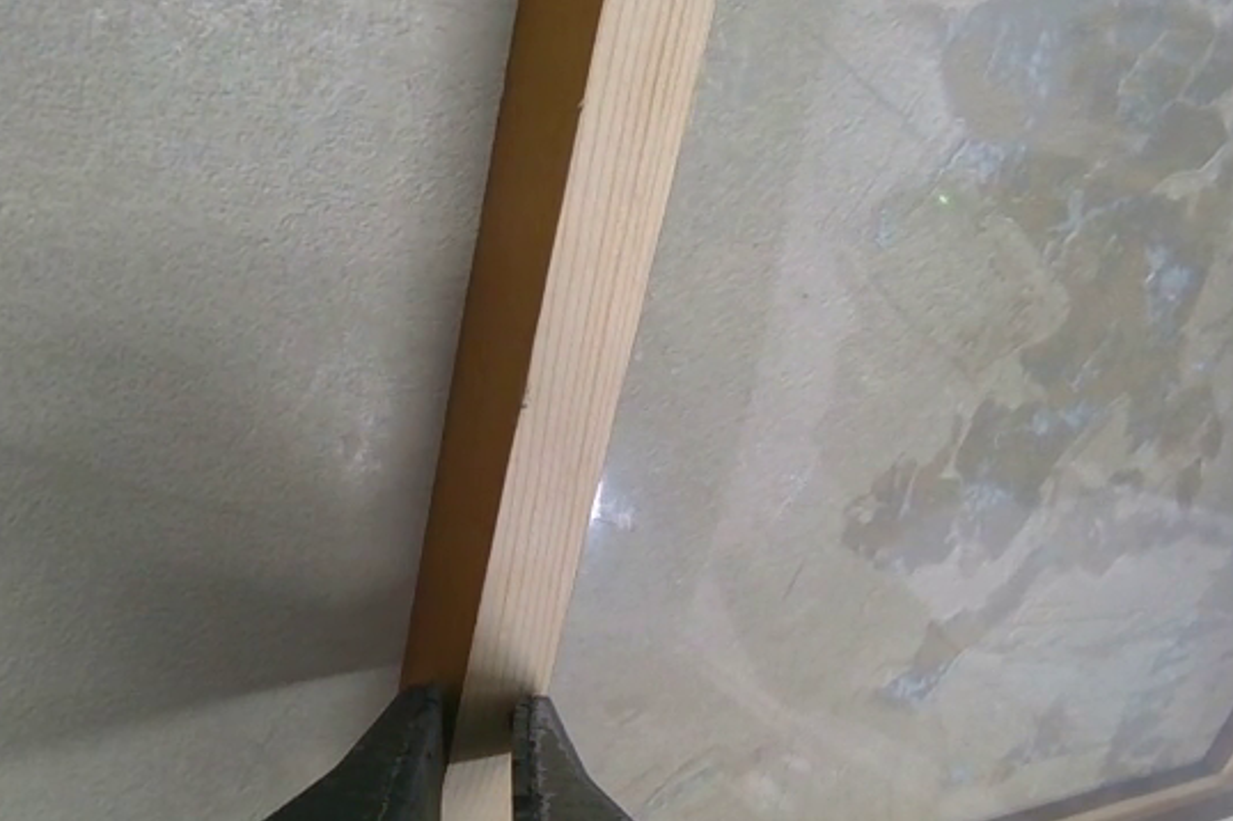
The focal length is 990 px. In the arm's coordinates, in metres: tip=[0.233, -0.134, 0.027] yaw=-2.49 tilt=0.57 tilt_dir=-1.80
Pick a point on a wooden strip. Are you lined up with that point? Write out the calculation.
Wooden strip: pixel (606, 49)
Going straight down, the gripper lands at: (436, 654)
Gap right in the picture ≈ 0.017 m
Gap up in the picture ≈ 0.089 m
Picture right, in the arm's axes = (cos(yaw), sin(yaw)) = (cos(-2.49), sin(-2.49)) = (-0.795, -0.606)
Picture up, in the arm's axes = (-sin(yaw), cos(yaw)) = (0.606, -0.795)
Move = gap right × picture right + gap up × picture up = 0.017 × (-0.795, -0.606) + 0.089 × (0.606, -0.795) = (0.040, -0.081) m
New position = tip + move = (0.233, -0.134) + (0.040, -0.081) = (0.273, -0.215) m
Distance to move = √(0.040² + (-0.081)²) = 0.090 m
Lined up (within 0.02 m)? 0.090 ≥ 0.02, so no
